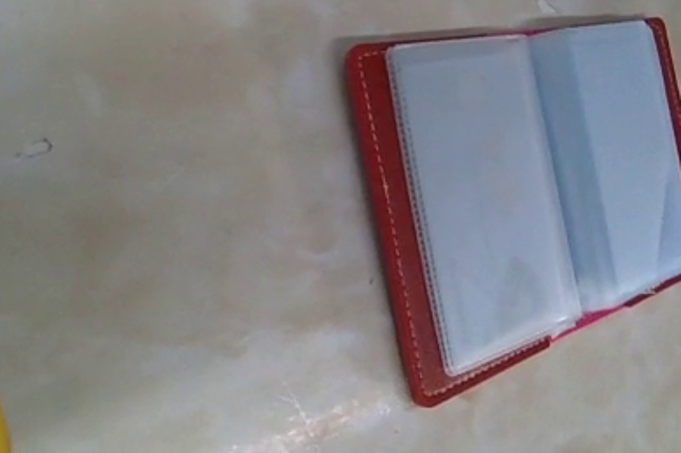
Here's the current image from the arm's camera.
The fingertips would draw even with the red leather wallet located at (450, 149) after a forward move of 0.116 meters.
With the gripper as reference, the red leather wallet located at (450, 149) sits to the right.
